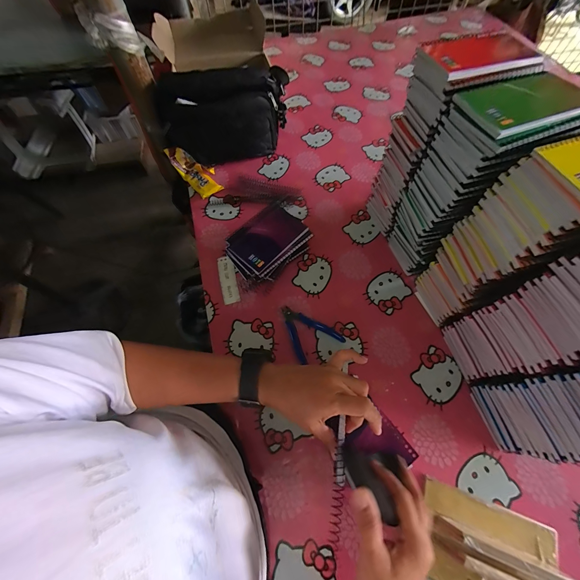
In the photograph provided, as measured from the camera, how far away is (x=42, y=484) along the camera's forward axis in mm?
146

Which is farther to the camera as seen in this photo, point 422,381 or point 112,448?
point 422,381

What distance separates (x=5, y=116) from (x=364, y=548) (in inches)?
94.96

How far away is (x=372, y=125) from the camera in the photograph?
72.6 cm

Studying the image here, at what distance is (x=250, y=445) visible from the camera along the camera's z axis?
402 millimetres

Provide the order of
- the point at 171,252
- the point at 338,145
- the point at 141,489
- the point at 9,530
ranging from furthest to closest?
1. the point at 171,252
2. the point at 338,145
3. the point at 141,489
4. the point at 9,530

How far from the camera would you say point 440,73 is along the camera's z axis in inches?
13.01

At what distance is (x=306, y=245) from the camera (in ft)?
1.782

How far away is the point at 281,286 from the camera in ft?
1.676

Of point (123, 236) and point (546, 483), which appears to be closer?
point (546, 483)

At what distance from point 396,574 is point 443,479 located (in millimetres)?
193

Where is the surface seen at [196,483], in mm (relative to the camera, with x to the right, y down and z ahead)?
(-78, 160, 220)

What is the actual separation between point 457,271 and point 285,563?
460 millimetres

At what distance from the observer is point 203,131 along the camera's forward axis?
59.7 cm

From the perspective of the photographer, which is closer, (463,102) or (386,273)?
(463,102)

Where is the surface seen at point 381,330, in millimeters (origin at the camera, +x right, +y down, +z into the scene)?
(163, 71, 473)

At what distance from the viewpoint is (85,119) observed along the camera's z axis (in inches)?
69.15

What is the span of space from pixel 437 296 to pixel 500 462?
0.253 meters

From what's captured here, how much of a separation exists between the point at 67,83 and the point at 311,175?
1.578 meters

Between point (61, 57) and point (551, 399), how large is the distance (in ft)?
6.149

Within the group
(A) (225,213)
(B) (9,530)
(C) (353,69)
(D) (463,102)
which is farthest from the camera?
(C) (353,69)

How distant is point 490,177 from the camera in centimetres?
31.0

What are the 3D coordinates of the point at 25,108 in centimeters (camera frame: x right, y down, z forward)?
(-159.5, -109.7, 160.7)
